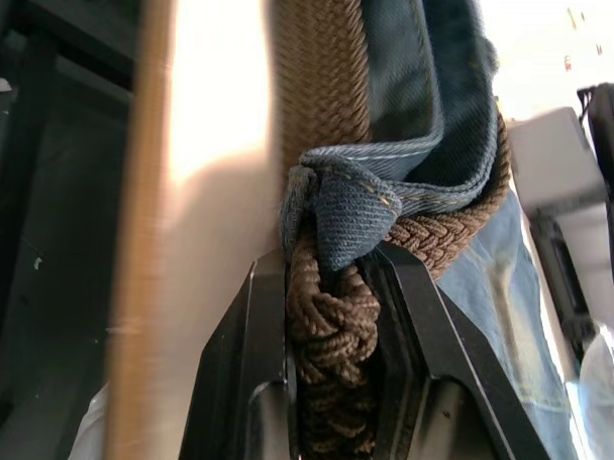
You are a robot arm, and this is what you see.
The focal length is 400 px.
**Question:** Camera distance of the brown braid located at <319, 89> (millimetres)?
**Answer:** 150

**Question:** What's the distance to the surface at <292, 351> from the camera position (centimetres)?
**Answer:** 6.3

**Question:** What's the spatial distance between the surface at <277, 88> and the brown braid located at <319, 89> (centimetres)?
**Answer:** 2.6

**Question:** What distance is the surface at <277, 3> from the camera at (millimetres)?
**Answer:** 185

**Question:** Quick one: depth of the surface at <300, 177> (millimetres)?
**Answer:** 84

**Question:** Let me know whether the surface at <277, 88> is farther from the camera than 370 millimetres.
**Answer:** no

